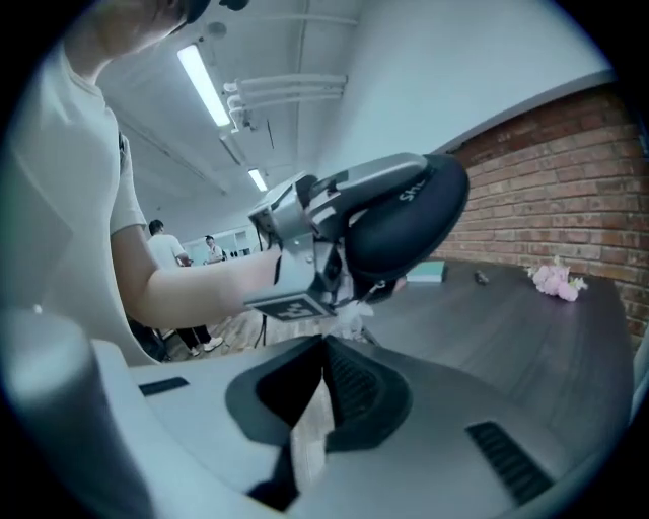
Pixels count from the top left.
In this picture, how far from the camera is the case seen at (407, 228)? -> The camera is 10.4 centimetres from the case seen at (407, 228).
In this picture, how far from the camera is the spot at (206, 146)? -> The camera is 202.7 centimetres from the spot at (206, 146).
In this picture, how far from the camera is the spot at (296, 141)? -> The camera is 254.7 centimetres from the spot at (296, 141).
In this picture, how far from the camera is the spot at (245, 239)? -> The camera is 432.6 centimetres from the spot at (245, 239).
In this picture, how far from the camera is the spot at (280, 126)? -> The camera is 210.6 centimetres from the spot at (280, 126).
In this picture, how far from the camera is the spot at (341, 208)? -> The camera is 12.4 centimetres from the spot at (341, 208).
